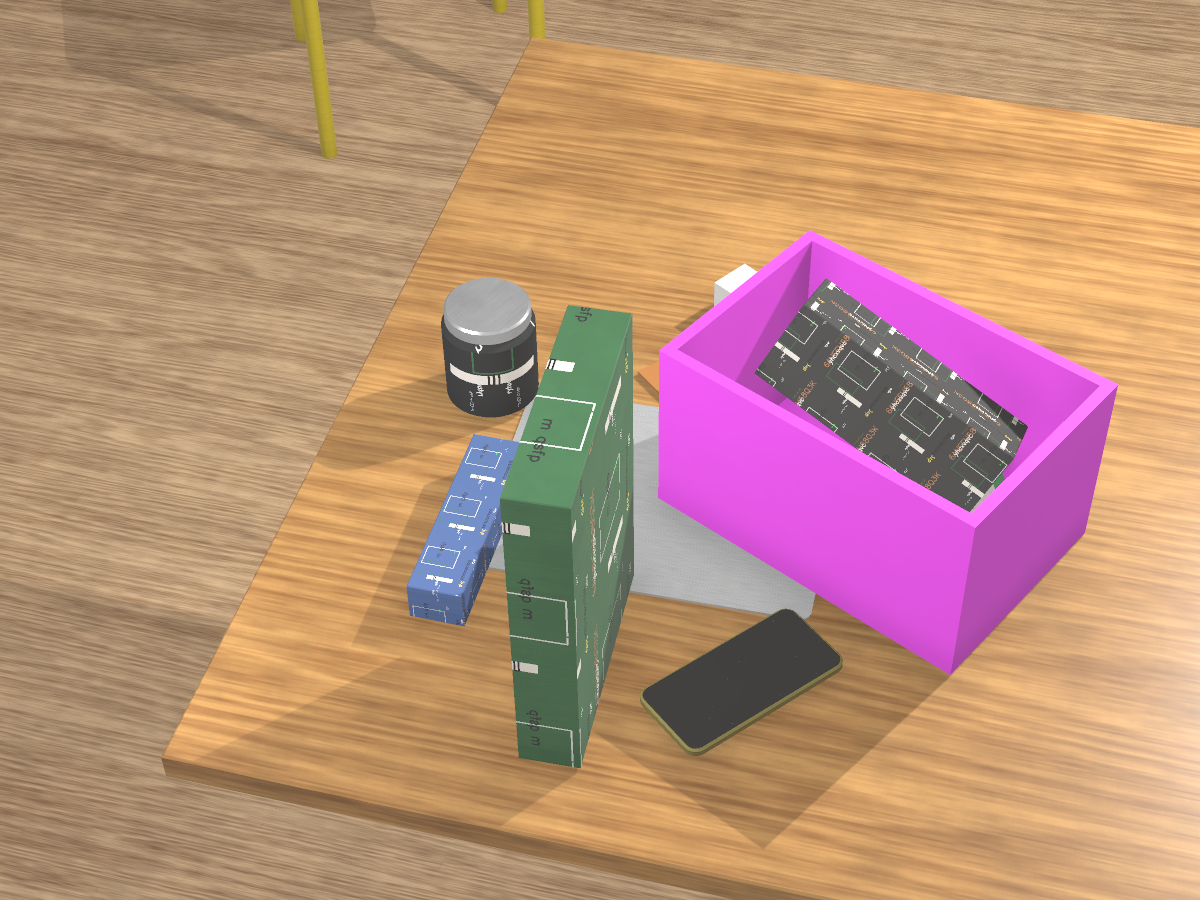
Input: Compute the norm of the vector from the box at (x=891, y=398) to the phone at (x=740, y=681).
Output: about 0.25 meters
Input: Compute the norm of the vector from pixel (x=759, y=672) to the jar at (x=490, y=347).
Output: about 0.38 meters
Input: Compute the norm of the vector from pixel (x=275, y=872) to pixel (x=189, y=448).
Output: about 0.78 meters
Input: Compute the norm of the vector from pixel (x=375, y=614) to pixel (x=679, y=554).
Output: about 0.26 meters
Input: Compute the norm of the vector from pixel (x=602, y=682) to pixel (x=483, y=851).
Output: about 1.00 meters
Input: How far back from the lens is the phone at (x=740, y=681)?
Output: about 1.58 meters
